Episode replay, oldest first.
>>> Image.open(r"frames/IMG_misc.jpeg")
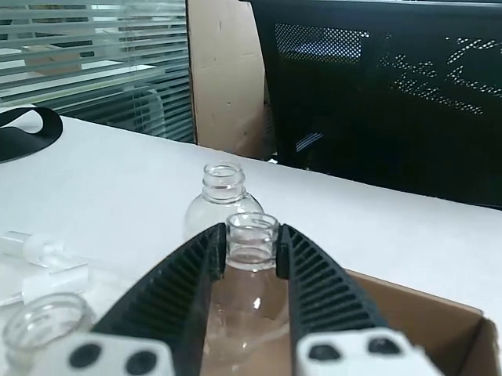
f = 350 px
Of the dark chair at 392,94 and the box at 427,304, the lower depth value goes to the box.
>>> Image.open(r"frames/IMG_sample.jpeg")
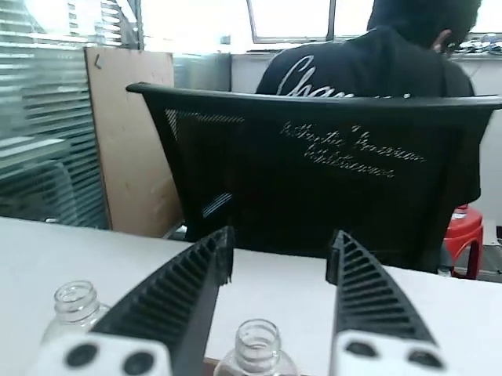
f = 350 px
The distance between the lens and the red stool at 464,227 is 1195 mm.
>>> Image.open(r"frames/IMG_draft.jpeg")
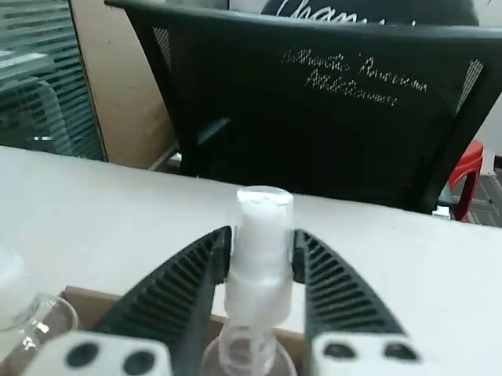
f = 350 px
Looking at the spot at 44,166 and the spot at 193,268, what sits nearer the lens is the spot at 193,268.
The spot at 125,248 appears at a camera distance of 331 mm.
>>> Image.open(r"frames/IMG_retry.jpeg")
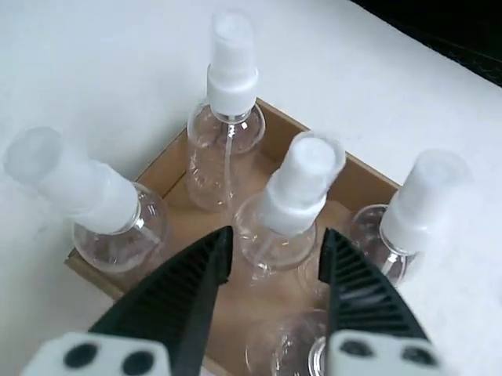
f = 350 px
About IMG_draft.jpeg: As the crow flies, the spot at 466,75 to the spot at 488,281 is 229 mm.
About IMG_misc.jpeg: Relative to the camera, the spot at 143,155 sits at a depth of 448 mm.
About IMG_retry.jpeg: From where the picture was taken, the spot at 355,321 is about 86 mm away.
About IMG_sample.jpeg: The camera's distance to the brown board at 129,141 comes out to 1141 mm.
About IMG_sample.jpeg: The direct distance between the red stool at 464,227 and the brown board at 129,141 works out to 1146 mm.
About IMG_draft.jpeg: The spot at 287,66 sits 447 mm from the camera.
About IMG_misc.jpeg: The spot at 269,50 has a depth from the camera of 505 mm.
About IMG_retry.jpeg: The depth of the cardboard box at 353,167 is 255 mm.
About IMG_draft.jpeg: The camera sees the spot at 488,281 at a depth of 318 mm.
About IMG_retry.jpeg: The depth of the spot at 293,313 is 245 mm.
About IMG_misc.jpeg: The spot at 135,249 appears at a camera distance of 284 mm.
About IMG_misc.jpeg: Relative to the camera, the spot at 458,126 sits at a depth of 416 mm.
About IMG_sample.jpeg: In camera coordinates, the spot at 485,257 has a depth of 1780 mm.
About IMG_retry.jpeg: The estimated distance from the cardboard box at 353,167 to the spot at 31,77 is 274 mm.
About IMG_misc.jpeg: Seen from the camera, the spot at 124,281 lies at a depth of 253 mm.
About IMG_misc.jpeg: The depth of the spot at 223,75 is 1145 mm.
